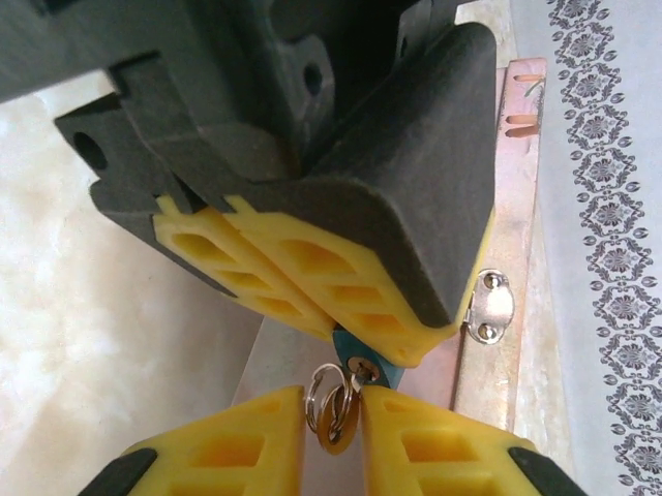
Query: The spot at column 147, row 220 and the key @ column 337, row 424: which one is nearer to the camera? Tell me briefly.
Result: It looks like the spot at column 147, row 220 is nearer.
Query: So how far is the padlock @ column 381, row 369 from the spot at column 128, row 358? Tell me briefly.
Result: That's roughly 5.4 inches.
Query: How far off is the padlock @ column 381, row 369 from whoever took this picture? Tell me briefly.
Result: 3.6 inches from the camera.
Query: I'd like the distance from the camera to the spot at column 509, row 229. Tell me briefly.
Result: It's about 5.0 inches away.
Query: What's the camera's distance to the spot at column 505, row 306? Tell me briefly.
Result: 4.6 inches, roughly.
Query: For this image, determine the depth of the spot at column 557, row 427. Tell me briefly.
Result: 18.9 inches from the camera.
Query: how far between the key @ column 337, row 424 and the spot at column 557, row 427
Tell me briefly.
Result: 19.8 inches or so.
Query: How far into the scene is the spot at column 141, row 278, counting from the camera? Tell me briefly.
Result: About 7.5 inches.
